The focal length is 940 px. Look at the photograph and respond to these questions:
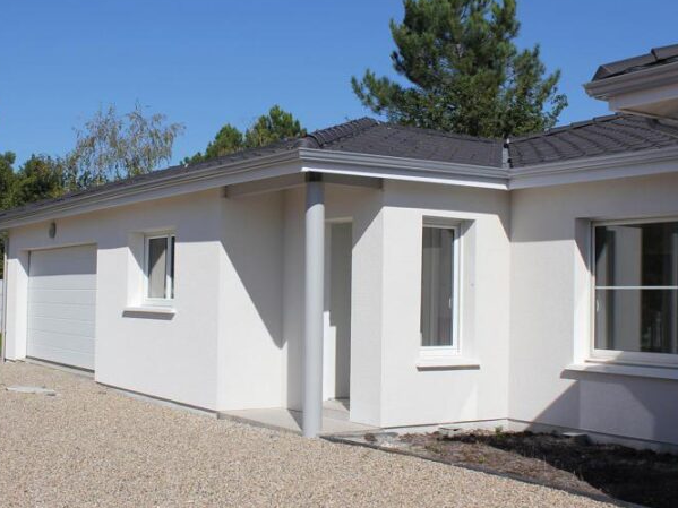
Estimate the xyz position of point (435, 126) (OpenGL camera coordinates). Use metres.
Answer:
(2.94, 3.92, -28.89)

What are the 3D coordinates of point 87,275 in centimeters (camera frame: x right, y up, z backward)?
(-427, -37, -1581)

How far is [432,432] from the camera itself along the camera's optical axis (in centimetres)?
1025

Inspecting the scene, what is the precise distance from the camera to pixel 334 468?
8.11 metres

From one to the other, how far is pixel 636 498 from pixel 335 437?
3280 mm

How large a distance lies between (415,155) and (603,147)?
202 centimetres

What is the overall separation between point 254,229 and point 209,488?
185 inches

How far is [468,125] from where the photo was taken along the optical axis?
91.9 feet

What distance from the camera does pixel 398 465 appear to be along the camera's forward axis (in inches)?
325

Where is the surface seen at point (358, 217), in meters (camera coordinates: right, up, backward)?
(0.21, 0.40, -10.28)

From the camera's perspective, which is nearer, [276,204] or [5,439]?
[5,439]

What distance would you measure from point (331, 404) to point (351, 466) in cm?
316

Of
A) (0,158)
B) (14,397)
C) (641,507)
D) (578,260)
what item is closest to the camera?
(641,507)

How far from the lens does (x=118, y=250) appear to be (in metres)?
14.0

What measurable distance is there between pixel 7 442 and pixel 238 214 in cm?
382

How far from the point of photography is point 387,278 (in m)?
9.99

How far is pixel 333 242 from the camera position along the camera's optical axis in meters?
12.0

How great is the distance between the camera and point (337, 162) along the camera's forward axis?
30.6 ft

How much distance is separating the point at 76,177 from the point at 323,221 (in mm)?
30223

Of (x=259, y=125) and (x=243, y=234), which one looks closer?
(x=243, y=234)

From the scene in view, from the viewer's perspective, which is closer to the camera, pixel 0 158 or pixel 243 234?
pixel 243 234

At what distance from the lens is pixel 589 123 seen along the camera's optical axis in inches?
485

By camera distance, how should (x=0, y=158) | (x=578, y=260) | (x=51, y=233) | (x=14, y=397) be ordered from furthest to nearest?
(x=0, y=158) → (x=51, y=233) → (x=14, y=397) → (x=578, y=260)
